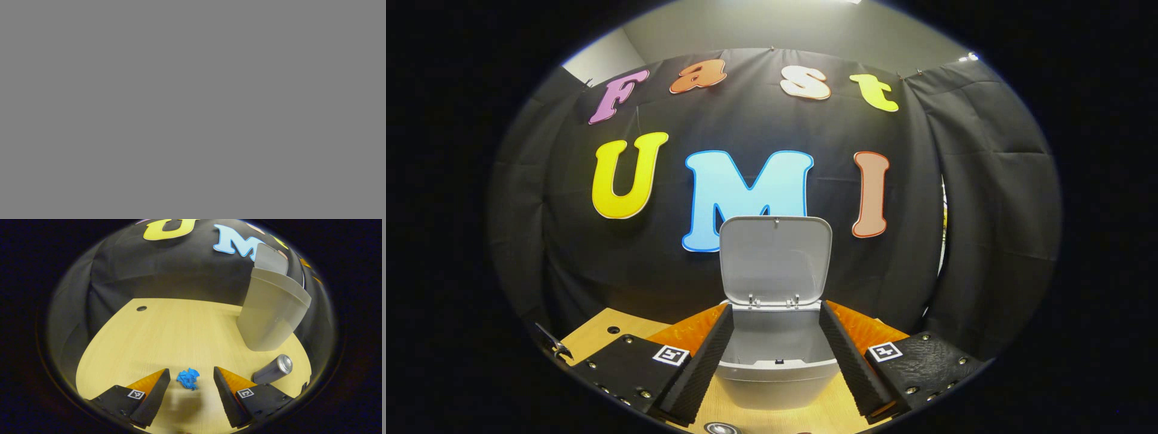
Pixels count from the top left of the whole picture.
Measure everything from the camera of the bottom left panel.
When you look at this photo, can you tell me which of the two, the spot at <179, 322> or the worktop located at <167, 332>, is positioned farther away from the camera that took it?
The spot at <179, 322> is the farther one.
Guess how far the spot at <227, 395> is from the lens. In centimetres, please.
Estimated at 6.9 cm.
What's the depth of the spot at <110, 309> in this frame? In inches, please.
About 21.6 in.
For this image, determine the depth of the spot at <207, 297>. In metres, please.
Around 0.553 m.
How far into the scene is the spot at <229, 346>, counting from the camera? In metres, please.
Estimated at 0.304 m.
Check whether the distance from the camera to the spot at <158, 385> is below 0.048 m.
No.
